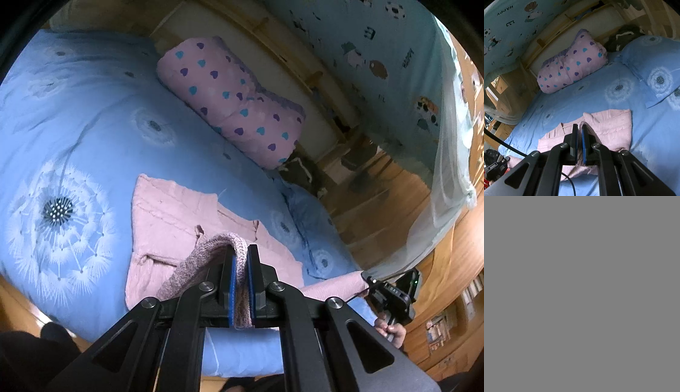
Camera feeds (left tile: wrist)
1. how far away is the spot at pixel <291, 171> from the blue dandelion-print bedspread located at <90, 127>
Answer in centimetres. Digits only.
125.8
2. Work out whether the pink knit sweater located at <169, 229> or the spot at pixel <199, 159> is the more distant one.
spot at pixel <199, 159>
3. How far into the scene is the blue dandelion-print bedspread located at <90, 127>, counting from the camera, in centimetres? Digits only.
26.3
